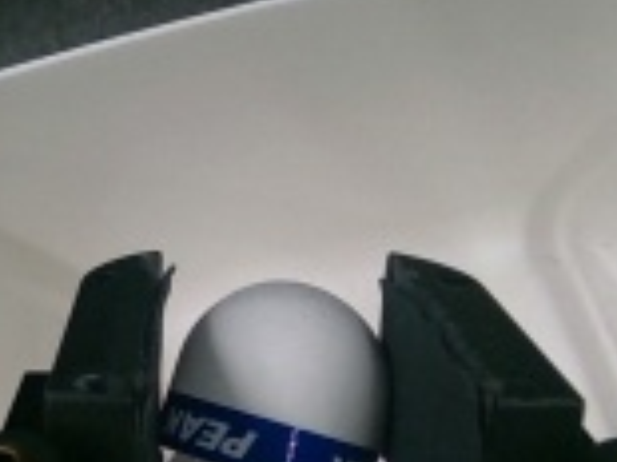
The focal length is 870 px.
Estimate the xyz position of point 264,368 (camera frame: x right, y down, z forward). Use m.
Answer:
(-0.005, 0.014, 0.088)

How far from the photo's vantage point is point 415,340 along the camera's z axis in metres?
0.089

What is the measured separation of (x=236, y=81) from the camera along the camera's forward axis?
0.237 meters

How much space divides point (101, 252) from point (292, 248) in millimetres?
72

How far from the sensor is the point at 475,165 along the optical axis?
312 mm

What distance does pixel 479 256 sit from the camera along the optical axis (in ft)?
1.134

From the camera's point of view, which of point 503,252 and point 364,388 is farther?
point 503,252

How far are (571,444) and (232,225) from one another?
0.764 ft

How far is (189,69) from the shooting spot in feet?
0.743

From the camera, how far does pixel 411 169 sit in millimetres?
303

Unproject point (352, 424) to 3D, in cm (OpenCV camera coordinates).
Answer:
(0.4, 2.0, 8.9)

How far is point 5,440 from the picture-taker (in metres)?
0.068

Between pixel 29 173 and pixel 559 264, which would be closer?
pixel 29 173

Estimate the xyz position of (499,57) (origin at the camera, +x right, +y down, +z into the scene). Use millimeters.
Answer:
(54, -50, 263)

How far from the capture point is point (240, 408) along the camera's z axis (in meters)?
0.088

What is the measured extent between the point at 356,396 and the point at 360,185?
214 mm

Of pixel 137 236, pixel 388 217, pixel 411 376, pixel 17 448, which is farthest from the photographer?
pixel 388 217

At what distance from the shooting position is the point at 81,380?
0.072 m

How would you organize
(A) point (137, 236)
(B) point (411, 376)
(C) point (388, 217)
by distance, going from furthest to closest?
(C) point (388, 217)
(A) point (137, 236)
(B) point (411, 376)

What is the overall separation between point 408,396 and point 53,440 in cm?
3.7

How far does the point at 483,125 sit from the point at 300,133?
6.5 centimetres

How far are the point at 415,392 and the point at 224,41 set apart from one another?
152 mm

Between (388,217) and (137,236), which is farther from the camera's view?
(388,217)
